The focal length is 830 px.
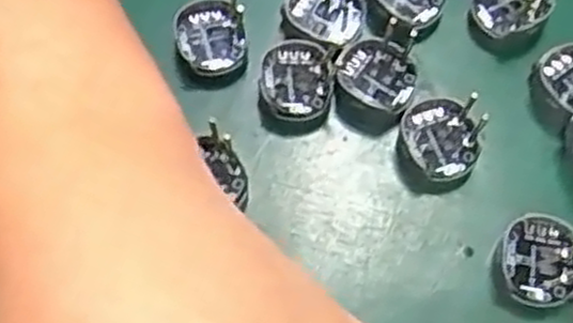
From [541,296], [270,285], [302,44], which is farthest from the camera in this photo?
[302,44]

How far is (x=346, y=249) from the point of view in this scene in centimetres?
26.7

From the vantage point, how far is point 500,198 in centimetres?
27.4

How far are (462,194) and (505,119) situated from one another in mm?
32

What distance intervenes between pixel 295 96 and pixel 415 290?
75mm

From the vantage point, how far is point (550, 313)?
25.8 centimetres

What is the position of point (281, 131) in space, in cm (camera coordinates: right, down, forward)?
(-0.2, -1.0, 28.3)

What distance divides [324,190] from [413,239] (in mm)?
33

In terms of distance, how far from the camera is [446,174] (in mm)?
272

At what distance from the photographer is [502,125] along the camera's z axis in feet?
0.92

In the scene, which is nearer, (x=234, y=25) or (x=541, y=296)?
(x=541, y=296)

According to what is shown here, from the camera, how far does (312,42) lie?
0.940 feet

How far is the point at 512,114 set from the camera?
0.28m

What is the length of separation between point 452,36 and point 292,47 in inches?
2.37

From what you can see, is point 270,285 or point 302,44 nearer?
point 270,285

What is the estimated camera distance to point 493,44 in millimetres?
296

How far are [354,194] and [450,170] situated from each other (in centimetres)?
3.2

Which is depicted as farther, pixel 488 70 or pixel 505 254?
pixel 488 70

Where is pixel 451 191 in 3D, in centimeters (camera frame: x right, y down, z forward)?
(5.5, 1.0, 27.4)

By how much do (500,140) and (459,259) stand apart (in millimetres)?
44

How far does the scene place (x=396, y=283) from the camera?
0.26 meters

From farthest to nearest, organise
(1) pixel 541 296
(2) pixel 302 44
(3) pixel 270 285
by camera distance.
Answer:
1. (2) pixel 302 44
2. (1) pixel 541 296
3. (3) pixel 270 285

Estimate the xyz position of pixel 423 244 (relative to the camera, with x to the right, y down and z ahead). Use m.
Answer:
(0.044, 0.027, 0.268)
